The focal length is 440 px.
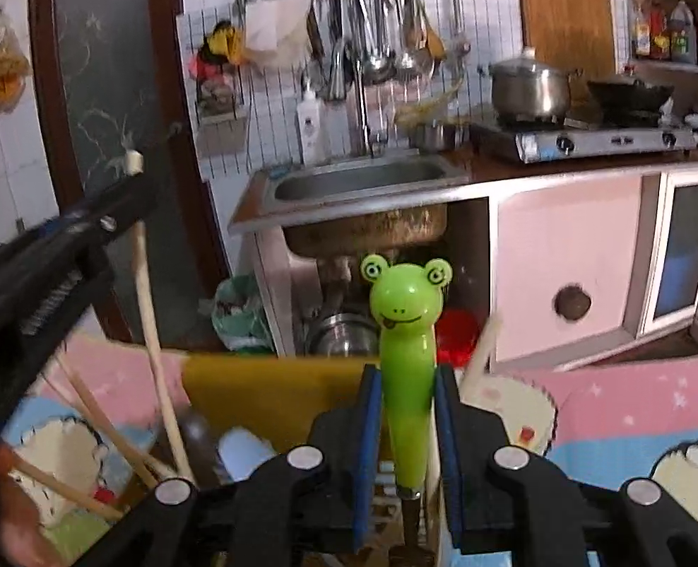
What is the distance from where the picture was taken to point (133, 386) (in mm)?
436

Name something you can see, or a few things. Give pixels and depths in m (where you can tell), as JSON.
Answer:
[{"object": "green frog-headed utensil", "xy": [405, 342], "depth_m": 0.116}, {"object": "stick", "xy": [157, 356]}]

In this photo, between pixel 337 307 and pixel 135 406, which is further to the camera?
pixel 337 307

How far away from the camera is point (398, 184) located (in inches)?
40.03

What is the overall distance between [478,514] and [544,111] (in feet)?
4.02

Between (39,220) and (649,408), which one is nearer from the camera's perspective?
(649,408)

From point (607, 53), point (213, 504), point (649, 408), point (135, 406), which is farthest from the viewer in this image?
point (607, 53)

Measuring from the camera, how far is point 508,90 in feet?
3.54

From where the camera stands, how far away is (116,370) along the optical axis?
0.47 metres

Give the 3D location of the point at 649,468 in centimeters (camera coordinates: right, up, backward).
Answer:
(21.4, -14.1, -24.2)

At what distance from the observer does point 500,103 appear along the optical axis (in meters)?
1.13

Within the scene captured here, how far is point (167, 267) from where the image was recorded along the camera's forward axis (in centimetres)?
157.5

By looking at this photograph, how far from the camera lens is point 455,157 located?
1.23 m

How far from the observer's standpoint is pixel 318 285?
1.64m

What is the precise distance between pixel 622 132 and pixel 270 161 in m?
1.12

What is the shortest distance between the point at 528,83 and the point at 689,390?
3.300 feet

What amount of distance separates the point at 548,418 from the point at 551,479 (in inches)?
11.21

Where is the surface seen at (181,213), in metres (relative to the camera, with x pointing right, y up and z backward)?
(-0.611, 0.243, -1.487)
